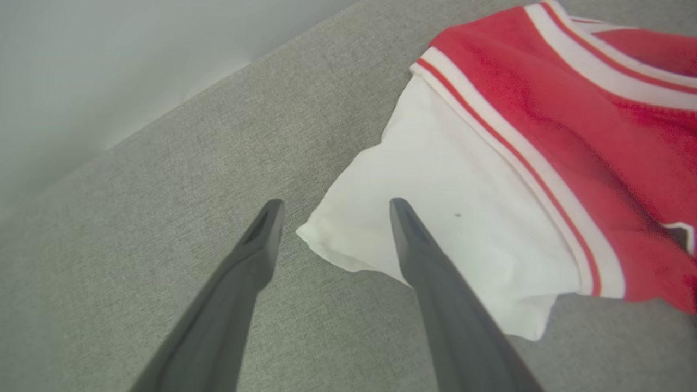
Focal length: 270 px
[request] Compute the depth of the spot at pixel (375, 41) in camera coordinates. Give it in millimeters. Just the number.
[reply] 181
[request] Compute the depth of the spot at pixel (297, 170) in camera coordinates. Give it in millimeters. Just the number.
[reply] 166
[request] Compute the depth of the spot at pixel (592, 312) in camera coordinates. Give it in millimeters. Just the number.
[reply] 133
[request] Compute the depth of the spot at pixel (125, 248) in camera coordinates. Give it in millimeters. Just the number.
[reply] 169
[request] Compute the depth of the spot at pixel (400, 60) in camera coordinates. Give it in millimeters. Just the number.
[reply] 175
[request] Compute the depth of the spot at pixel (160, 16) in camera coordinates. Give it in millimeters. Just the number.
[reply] 260
